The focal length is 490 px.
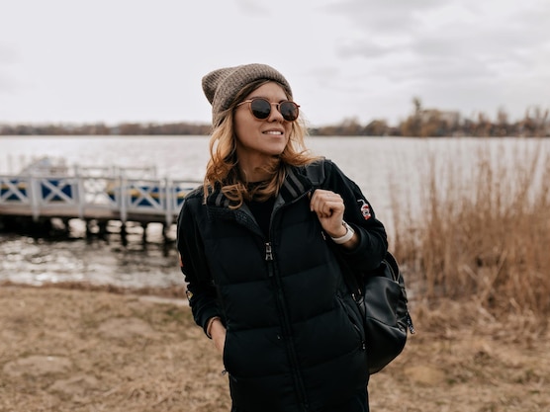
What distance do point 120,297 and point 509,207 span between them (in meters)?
4.87

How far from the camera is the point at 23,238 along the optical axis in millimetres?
14577

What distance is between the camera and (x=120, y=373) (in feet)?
11.5

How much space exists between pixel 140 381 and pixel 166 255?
31.0 ft

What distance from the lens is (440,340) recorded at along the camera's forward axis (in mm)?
4222

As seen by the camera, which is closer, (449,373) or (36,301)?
(449,373)

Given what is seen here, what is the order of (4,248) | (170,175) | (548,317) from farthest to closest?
(170,175) → (4,248) → (548,317)

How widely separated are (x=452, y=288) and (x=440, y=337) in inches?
84.3

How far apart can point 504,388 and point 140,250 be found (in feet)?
36.9

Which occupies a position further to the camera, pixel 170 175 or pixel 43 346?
pixel 170 175

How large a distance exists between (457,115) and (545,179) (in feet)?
6.99

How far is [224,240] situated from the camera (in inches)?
59.3

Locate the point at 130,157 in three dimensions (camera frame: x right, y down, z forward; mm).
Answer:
(-17404, -5824, 59044)

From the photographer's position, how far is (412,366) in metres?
3.66

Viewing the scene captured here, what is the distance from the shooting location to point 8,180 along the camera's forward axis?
51.1ft

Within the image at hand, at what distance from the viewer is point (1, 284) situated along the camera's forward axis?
6894 mm

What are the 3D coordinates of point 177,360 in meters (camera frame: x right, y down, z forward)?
(-0.75, 1.18, 3.76)

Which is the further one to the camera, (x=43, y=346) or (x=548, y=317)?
(x=548, y=317)

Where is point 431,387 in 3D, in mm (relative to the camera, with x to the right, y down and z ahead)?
(1062, 1232, 3316)

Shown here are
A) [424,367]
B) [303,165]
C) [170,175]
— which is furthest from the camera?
[170,175]

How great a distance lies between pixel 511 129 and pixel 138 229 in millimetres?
12630

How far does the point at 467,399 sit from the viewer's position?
3.13 metres

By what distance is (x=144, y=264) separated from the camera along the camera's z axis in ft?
38.0
